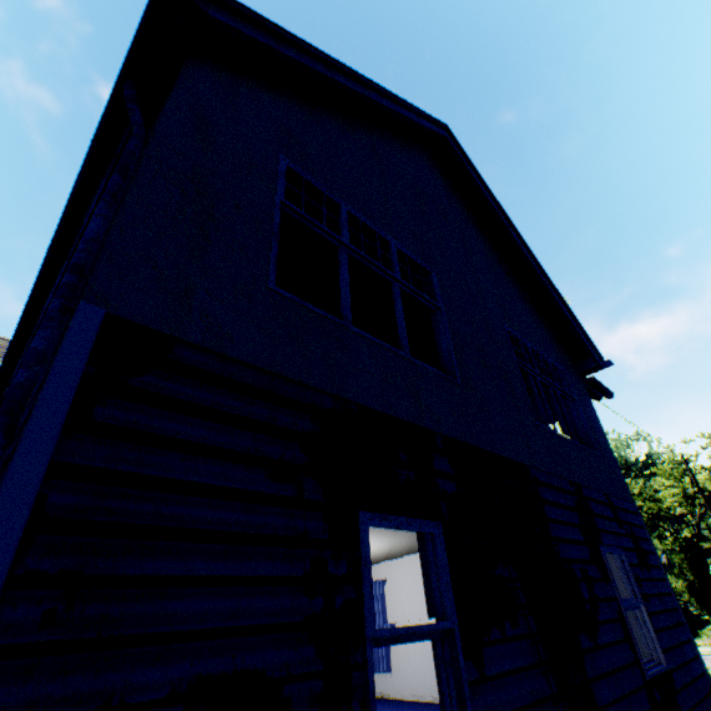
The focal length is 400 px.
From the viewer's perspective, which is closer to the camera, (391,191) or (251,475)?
(251,475)

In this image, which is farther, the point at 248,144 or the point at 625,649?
the point at 625,649

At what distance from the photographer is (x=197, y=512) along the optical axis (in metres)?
2.25

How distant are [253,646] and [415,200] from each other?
6.87 m

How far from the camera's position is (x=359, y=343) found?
4.03 meters

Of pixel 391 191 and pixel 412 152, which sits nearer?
pixel 391 191

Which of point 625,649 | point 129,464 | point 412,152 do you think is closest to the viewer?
point 129,464

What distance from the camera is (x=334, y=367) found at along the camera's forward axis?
3.60m

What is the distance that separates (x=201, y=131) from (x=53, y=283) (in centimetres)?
460

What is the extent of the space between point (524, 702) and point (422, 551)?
7.42 meters

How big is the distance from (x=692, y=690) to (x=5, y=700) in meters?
8.77

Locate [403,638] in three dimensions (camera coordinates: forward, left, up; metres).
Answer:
(2.87, -0.35, -2.02)

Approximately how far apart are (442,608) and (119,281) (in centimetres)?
343

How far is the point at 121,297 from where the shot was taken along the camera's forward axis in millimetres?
2502

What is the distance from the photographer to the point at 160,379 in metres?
2.44

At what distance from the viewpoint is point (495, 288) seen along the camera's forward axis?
822cm

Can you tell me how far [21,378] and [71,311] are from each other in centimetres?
61

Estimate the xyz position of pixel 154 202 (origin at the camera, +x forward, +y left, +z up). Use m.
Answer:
(3.01, 1.50, 1.14)

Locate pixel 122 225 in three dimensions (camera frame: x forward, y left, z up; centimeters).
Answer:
(274, 157, 89)

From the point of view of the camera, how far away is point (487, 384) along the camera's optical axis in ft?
18.9

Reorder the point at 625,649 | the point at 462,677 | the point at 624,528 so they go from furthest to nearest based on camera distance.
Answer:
1. the point at 624,528
2. the point at 625,649
3. the point at 462,677

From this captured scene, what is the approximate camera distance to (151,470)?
218 cm

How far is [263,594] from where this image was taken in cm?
230
